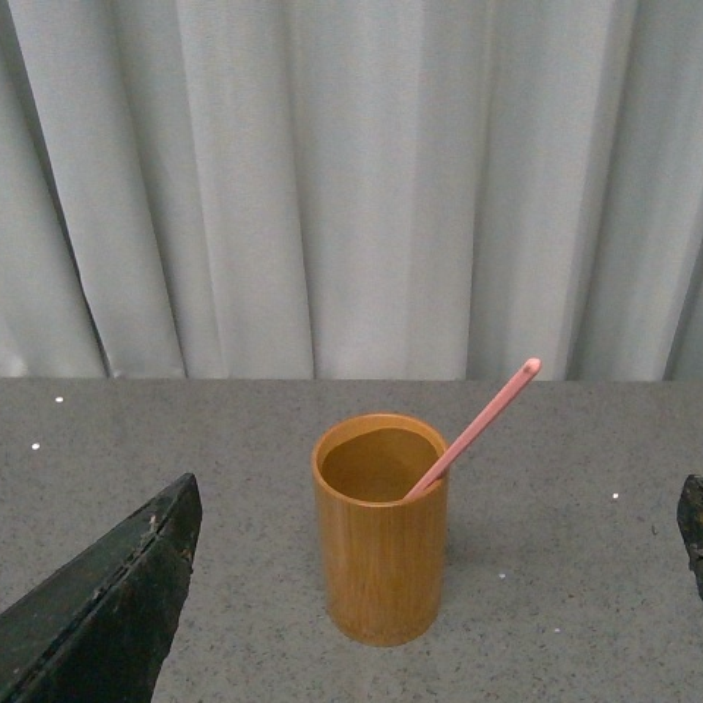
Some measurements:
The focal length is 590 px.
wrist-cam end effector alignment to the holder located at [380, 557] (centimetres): left by 0.8, down by 19.5
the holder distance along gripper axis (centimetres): 15.5
